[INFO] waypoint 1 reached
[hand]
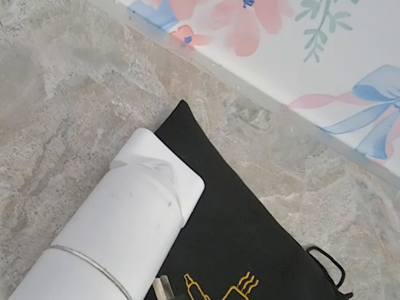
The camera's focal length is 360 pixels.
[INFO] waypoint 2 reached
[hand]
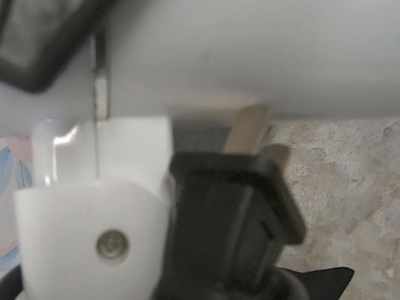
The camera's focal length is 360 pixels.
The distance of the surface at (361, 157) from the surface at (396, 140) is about 32 millimeters.
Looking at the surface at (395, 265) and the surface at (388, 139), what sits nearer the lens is the surface at (395, 265).
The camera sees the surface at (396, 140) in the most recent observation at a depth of 414 millimeters.
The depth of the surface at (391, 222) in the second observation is 371 millimeters.
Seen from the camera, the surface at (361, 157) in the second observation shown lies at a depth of 418 millimeters.
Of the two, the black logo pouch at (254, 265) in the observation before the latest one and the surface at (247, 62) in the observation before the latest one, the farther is the surface at (247, 62) in the observation before the latest one.
